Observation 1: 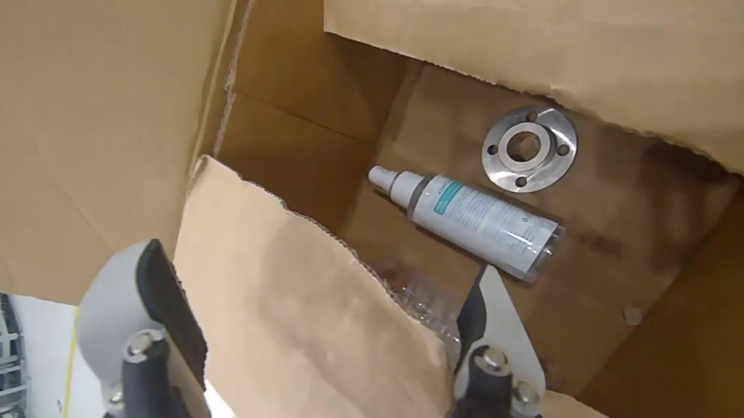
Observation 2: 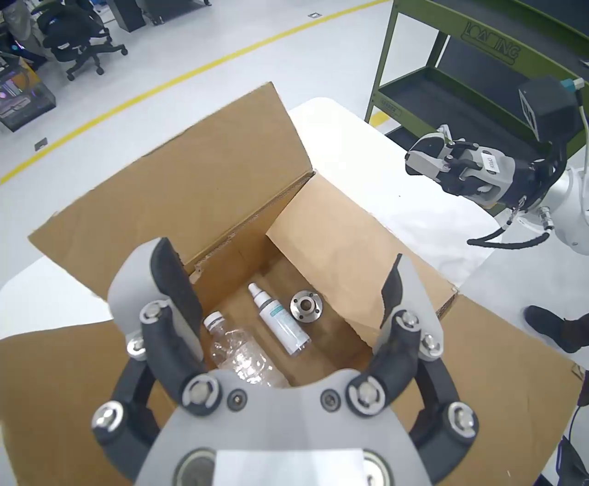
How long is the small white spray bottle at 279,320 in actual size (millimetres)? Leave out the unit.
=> 139
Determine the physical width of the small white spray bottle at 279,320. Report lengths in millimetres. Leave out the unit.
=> 40
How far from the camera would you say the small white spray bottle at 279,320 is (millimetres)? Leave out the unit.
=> 353
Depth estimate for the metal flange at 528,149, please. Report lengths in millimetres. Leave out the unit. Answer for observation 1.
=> 204
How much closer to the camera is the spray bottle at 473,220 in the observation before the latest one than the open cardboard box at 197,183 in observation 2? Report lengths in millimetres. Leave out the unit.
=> 33
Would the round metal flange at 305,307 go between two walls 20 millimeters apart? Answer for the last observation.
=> no
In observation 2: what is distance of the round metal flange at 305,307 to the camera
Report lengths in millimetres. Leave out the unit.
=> 379
